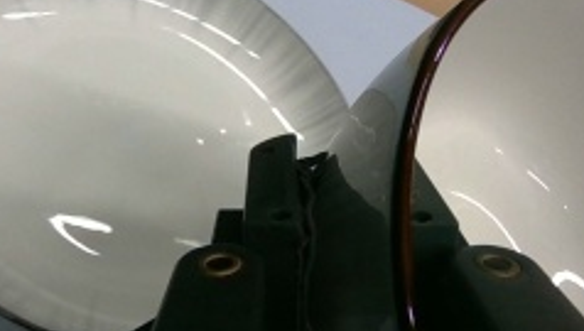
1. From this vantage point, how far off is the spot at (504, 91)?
Approximately 16.5 centimeters.
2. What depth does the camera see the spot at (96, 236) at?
Approximately 18.2 centimeters.
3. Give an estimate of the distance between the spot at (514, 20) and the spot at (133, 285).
Approximately 14.1 centimeters.
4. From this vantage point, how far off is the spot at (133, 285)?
Approximately 17.8 centimeters.
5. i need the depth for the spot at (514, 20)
Approximately 13.9 centimeters.
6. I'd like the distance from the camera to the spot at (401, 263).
Approximately 7.5 centimeters.
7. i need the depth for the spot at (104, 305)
Approximately 16.7 centimeters.
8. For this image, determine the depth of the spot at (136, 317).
Approximately 17.0 centimeters.
